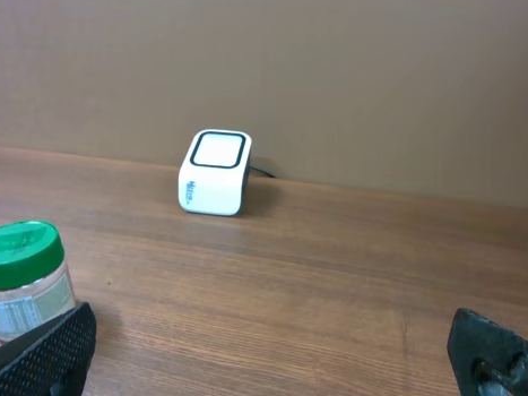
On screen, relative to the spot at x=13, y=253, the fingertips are lower.
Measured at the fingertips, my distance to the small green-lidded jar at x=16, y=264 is 25.3 centimetres.
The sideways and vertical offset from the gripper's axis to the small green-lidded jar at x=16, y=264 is 18.8 centimetres left and 8.8 centimetres down.
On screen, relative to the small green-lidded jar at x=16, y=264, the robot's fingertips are lower.
